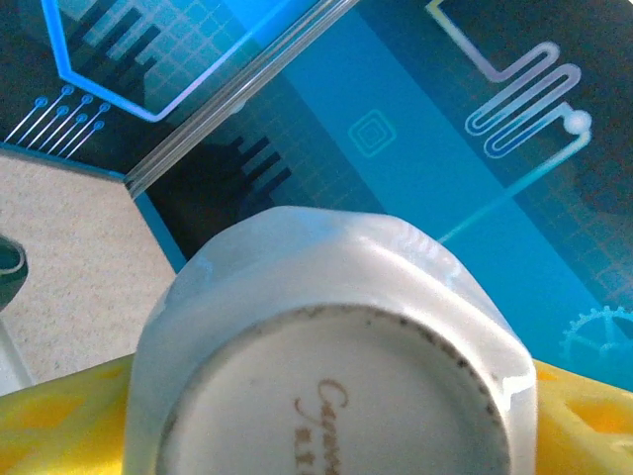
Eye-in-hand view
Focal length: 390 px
The left/right gap between the gripper fingers and the dark green mug measures 27.9 cm to the left.
Projected onto the approach axis, the distance from the fingertips to the dark green mug comes to 22.1 cm.
